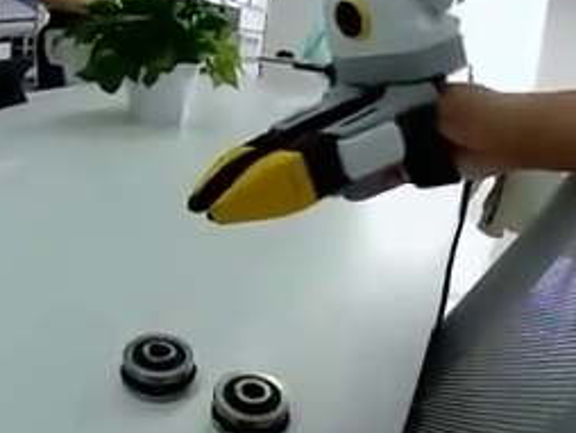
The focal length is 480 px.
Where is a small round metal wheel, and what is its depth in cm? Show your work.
Location: (159, 368)
Opposite edges: (121, 367), (193, 367)
Size in pixels = 193 - 121 = 72 px
Real size: about 4.1 cm
Distance = focal length * real size / size in pixels = 480 * 4.1 / 72 = 27.3 cm
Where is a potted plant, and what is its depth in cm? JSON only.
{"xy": [155, 39], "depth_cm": 82.3}
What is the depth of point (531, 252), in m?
0.31
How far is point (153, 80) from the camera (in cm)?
86.5
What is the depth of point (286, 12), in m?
5.28
